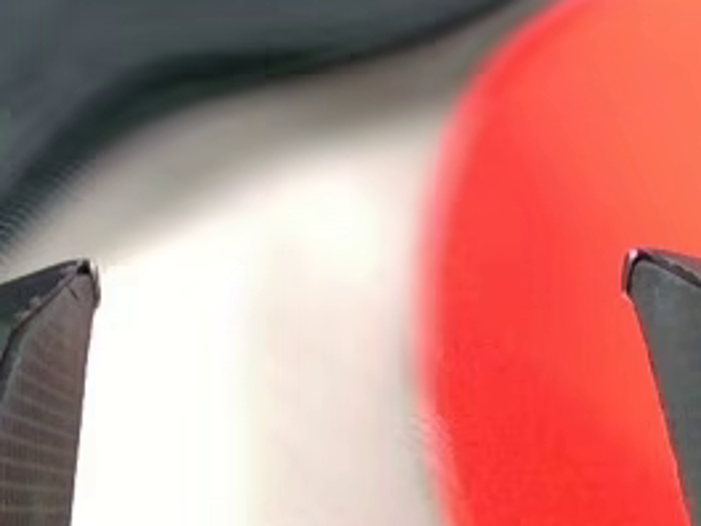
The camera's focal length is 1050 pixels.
Guess how far point (41, 213) is from the lens. Use millimeters. -> 203 mm.
distance from camera to point (641, 298)? Use millimeters. -> 110 mm.
Which one is farther, camera-wise: point (248, 216) or point (699, 455)? -> Point (248, 216).
